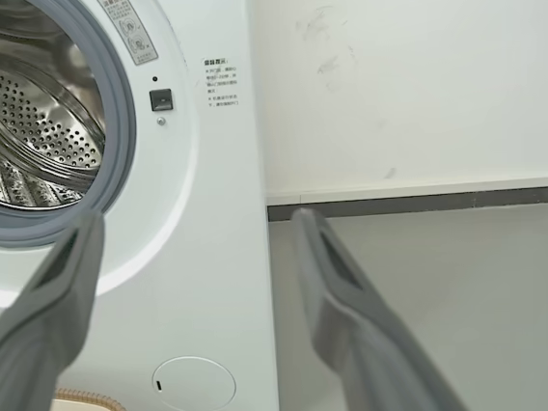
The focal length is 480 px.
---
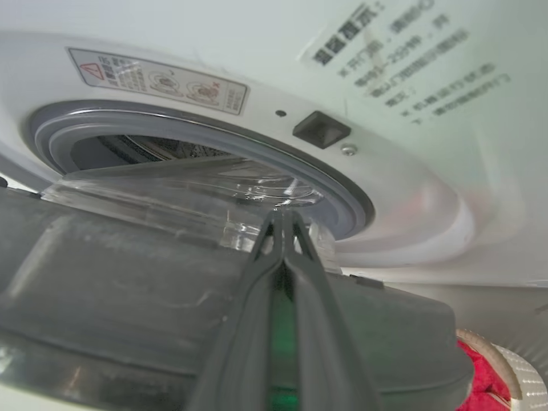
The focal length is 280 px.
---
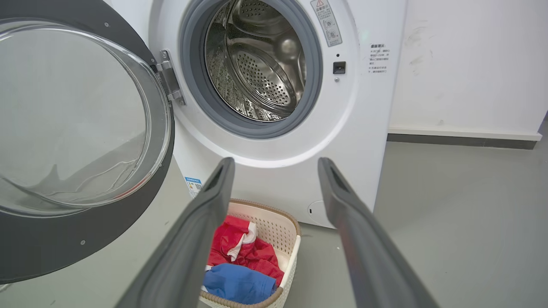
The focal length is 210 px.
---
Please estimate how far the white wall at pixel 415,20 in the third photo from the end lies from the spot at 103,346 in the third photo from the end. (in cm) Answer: 87.5 cm
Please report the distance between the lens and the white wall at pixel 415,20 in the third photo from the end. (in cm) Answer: 103.2 cm
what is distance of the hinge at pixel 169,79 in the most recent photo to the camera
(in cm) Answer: 54.1 cm
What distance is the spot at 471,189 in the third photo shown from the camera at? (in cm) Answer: 71.1 cm
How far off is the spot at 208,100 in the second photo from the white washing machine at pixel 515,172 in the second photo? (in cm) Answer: 14.6 cm
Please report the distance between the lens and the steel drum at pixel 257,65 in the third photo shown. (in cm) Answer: 83.3 cm
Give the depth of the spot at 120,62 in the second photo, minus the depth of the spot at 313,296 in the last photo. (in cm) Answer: -38.9 cm
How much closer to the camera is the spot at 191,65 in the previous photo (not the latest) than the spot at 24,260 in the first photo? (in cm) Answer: 44.8 cm
